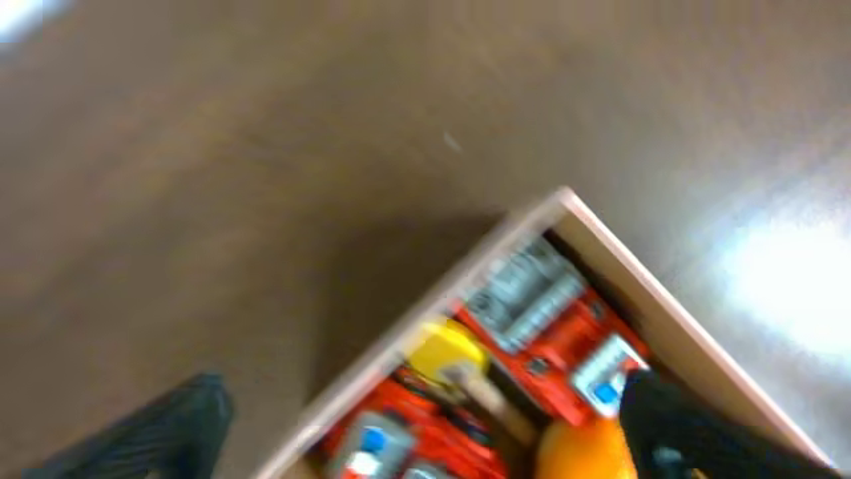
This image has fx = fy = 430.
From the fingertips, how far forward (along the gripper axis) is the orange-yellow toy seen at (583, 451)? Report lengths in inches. 3.0 in
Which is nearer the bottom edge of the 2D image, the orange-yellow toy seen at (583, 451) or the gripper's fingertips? The orange-yellow toy seen at (583, 451)
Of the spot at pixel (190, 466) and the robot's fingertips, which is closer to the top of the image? The robot's fingertips
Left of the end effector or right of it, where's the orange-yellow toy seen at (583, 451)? Right
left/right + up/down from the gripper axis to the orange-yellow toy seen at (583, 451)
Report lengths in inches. Right: 3.1 in and down: 4.6 in
